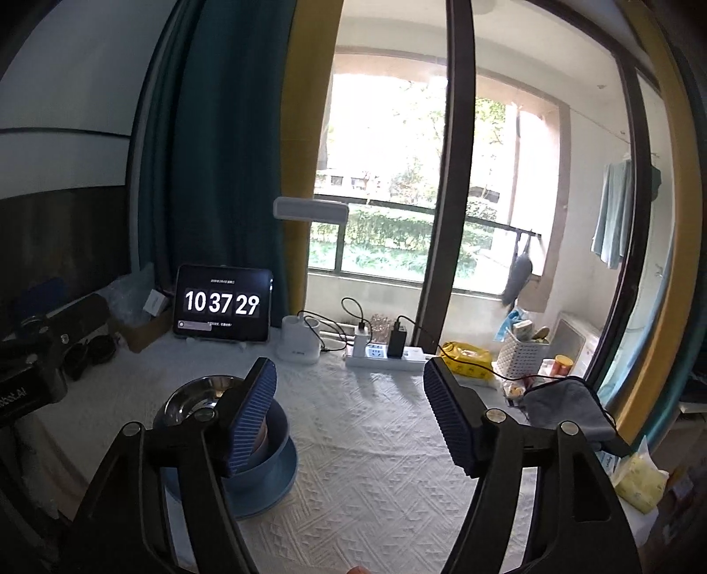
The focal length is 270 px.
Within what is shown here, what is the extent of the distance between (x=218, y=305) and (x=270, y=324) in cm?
13.5

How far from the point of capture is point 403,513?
25.6 centimetres

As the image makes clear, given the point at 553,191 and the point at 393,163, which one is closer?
the point at 393,163

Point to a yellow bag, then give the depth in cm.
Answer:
[469, 362], 53.7 cm

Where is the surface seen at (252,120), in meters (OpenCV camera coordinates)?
(-0.220, -0.378, 0.498)

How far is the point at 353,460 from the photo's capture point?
0.344 m

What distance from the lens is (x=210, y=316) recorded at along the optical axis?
0.582m

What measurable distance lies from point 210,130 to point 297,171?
25.8 centimetres

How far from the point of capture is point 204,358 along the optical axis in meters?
0.517

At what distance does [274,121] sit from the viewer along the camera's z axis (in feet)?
1.546

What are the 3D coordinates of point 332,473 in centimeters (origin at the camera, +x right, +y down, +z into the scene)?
(-2.4, 26.0, 31.7)

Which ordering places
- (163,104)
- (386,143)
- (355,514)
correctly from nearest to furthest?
(355,514) → (163,104) → (386,143)

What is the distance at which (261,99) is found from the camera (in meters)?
0.465

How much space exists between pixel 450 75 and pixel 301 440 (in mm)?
915

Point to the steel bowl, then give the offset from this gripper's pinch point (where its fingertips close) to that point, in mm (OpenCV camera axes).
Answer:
[199, 398], offset (-184, 96, 145)

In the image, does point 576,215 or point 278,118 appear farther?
point 576,215

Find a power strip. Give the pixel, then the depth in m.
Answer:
[385, 358], 0.599 m

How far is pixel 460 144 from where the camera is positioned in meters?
0.588

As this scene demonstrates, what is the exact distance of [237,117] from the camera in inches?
20.07

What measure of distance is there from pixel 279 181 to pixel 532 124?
1528mm
